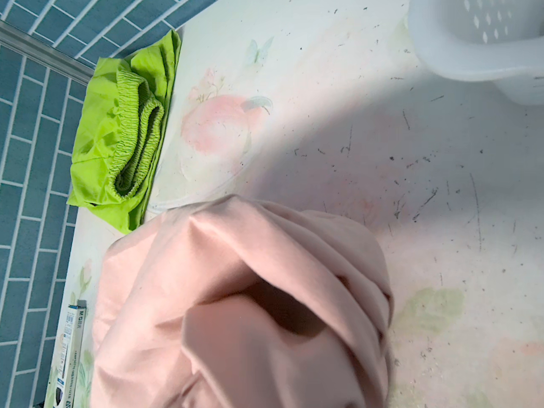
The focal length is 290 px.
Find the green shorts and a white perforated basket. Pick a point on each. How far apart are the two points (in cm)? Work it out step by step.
Green shorts: at (119, 132), depth ~ 48.6 cm
White perforated basket: at (532, 52), depth ~ 10.5 cm
Gap across the image ~ 38.5 cm
Depth gap = 48.6 - 10.5 = 38.1 cm
Distance = sqrt(gap across the image**2 + depth gap**2) = sqrt(38.5**2 + 38.1**2) = 54.2 cm
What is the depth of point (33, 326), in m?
0.63
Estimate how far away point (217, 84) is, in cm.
40.1
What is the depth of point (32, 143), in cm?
62.7
